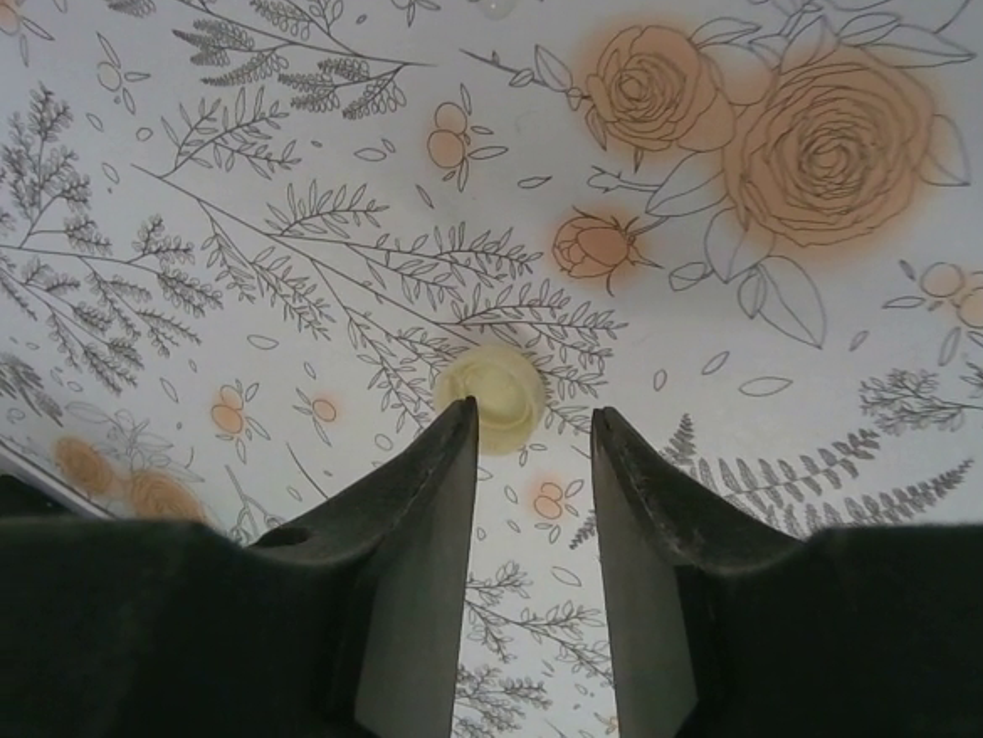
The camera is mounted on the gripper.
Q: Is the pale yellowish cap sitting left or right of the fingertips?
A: Left
